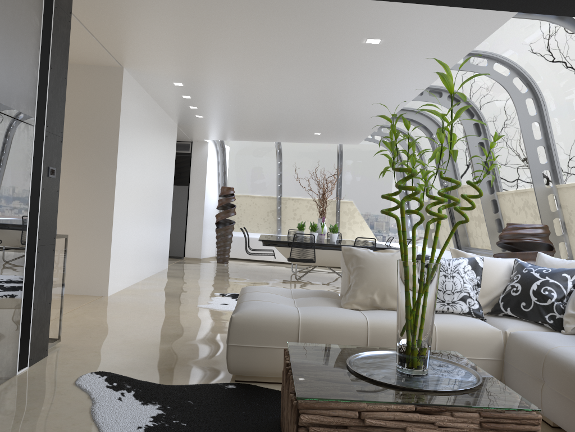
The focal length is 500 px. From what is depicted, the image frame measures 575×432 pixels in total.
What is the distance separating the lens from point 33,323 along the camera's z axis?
3.36 metres

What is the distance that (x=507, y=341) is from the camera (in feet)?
10.8

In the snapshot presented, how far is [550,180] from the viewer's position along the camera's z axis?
6.17 meters

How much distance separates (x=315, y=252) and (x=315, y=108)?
252cm

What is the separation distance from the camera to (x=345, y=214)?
1274cm

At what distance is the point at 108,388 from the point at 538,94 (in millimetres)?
5616

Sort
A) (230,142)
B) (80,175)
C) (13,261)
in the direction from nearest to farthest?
(13,261)
(80,175)
(230,142)

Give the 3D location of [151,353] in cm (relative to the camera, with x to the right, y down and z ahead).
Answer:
(-106, 107, 386)

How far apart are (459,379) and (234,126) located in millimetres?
8202

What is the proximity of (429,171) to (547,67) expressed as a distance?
4250 mm

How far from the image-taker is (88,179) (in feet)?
20.6

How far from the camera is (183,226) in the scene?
12240 mm

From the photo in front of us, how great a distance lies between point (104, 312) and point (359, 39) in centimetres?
383

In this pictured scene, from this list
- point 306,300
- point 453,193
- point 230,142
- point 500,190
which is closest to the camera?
point 306,300

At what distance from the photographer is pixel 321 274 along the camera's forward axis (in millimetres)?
10698

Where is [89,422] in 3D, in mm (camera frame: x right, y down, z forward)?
(-1013, 1053, 2540)

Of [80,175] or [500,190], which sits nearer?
[80,175]

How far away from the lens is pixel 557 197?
6004mm

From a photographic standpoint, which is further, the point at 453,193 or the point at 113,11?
the point at 453,193

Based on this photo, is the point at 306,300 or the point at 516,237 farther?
the point at 516,237

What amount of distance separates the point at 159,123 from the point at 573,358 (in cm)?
729

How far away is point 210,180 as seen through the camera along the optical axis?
40.8 feet

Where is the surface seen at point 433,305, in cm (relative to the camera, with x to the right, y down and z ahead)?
(68, 41, 230)
